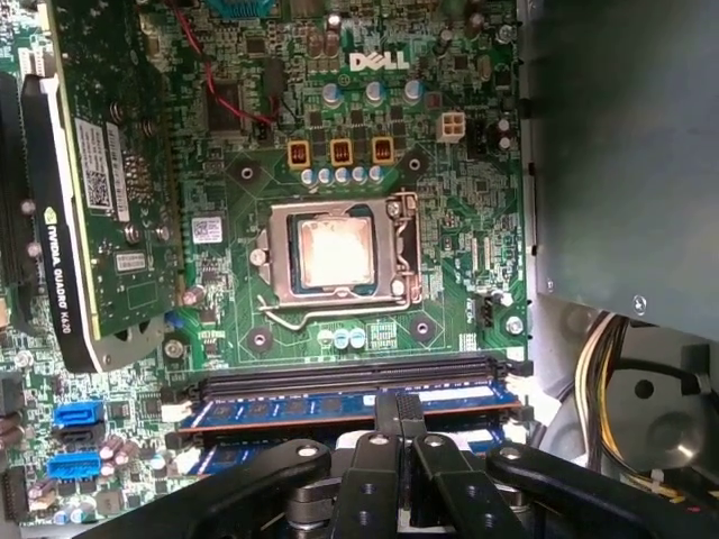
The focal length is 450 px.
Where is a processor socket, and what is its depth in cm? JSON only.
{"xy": [330, 253], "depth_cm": 19.7}
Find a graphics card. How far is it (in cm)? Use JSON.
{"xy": [102, 168], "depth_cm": 13.7}
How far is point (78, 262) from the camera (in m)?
0.128
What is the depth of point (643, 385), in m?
0.224
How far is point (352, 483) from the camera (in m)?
0.090
